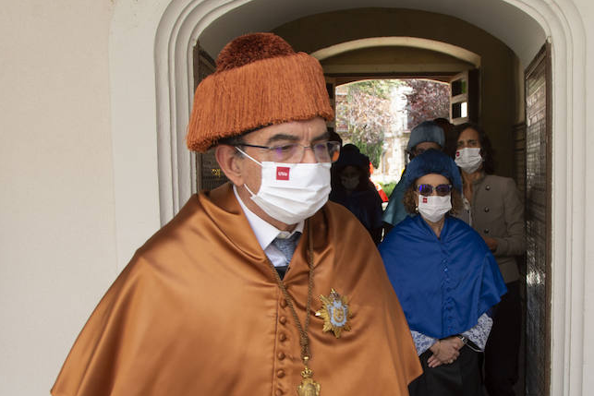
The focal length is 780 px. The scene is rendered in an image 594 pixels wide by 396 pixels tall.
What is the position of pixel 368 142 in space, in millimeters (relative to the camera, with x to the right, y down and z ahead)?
(2548, -1937, 27518)

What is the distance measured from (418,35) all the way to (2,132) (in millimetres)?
5127

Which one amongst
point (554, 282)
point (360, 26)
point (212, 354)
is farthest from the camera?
point (360, 26)

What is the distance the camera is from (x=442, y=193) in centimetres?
375

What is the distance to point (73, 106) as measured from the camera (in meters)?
3.85

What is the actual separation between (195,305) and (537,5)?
2.68m

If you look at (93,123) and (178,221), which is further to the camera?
(93,123)

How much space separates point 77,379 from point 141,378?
5.9 inches

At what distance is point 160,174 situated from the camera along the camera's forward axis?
377 centimetres

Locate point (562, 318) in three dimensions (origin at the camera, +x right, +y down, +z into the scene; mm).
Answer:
(1297, 587, 3649)

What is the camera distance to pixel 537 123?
4.32 meters

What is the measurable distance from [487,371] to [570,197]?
1282mm

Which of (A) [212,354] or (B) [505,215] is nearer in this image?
(A) [212,354]

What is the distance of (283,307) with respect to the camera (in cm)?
171

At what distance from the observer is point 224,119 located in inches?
69.7

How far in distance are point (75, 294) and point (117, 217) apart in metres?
0.45

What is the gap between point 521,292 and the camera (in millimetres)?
5451

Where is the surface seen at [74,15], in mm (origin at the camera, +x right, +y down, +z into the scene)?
(-1009, -836, 3835)

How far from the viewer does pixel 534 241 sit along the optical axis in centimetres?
451

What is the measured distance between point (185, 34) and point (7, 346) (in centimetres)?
174

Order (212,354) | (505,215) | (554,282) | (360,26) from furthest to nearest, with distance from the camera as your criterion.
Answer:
(360,26) > (505,215) > (554,282) > (212,354)

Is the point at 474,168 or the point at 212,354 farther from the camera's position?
the point at 474,168

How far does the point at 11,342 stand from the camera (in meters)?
3.95
